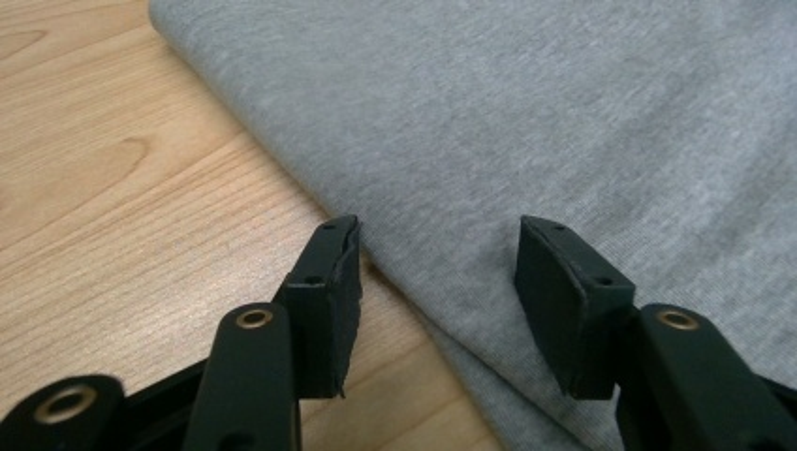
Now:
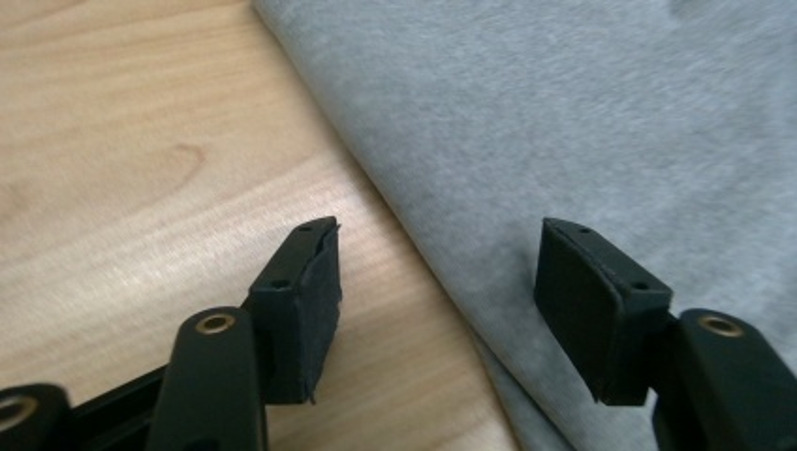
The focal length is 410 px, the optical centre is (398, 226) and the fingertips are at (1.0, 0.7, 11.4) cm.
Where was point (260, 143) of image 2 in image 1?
[198, 126]
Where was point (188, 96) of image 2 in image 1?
[133, 98]
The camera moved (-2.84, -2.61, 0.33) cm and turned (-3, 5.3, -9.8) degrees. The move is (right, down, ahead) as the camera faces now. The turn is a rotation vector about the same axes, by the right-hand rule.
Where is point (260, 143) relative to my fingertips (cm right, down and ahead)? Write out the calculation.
Match in image 1: (198, 126)
Lens distortion: small
With the camera's turn undone = (198, 126) rotated by (3, -5.3, 9.8) degrees = (169, 59)
Shift in x = 169 - 260 = -91 px
Pixels from centre = 169 - 398 = -229 px
Depth = (focal length · move right - pixels from centre · move ahead) / shift = (410 · (-2.84) - (-229) · 0.33) / (-91) = (-1164.4 - (-75.57)) / (-91) = -1088.83 / (-91) = 12.0 cm
Right of the camera = (x - centre x) · depth / focal length = (260 - 398) · 12.0 / 410 = -4.0 cm
Down from the camera = (y - centre y) · depth / focal length = (143 - 226) · 12.0 / 410 = -2.4 cm
From the fingertips = (right, down, depth) - fingertips = (-4.0, -2.4, 12.0) - (1.0, 0.7, 11.4) = (-5.0, -3.1, 0.6) cm
Is that point where the fingertips would close? no
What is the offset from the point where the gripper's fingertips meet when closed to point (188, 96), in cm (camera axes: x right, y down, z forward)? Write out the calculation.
Match in image 1: (133, 98)
Lens distortion: small
With the camera's turn undone = (133, 98) rotated by (3, -5.3, 9.8) degrees = (100, 14)
Shift in x = 100 - 188 = -88 px
Pixels from centre = 100 - 398 = -298 px
Depth = (focal length · move right - pixels from centre · move ahead) / shift = (410 · (-2.84) - (-298) · 0.33) / (-88) = (-1164.4 - (-98.34)) / (-88) = -1066.06 / (-88) = 12.1 cm
Right of the camera = (x - centre x) · depth / focal length = (188 - 398) · 12.1 / 410 = -6.2 cm
Down from the camera = (y - centre y) · depth / focal length = (96 - 226) · 12.1 / 410 = -3.8 cm
From the fingertips = (right, down, depth) - fingertips = (-6.2, -3.8, 12.1) - (1.0, 0.7, 11.4) = (-7.2, -4.5, 0.7) cm
Is that point where the fingertips would close? no
